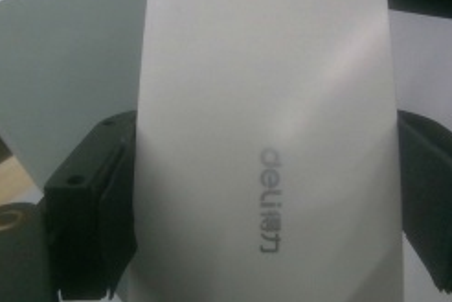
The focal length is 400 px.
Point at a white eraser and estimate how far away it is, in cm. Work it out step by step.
Pixel: (269, 256)
Edge pixels: (138, 138), (395, 138)
Size in pixels = 395 − 138 = 257 px
Physical size ≈ 5.8 cm
Depth = focal length × physical size ÷ size in pixels = 400 × 5.8 ÷ 257 = 9.0 cm
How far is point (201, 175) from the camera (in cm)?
8.6
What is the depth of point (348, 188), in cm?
8.7
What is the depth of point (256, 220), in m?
0.085
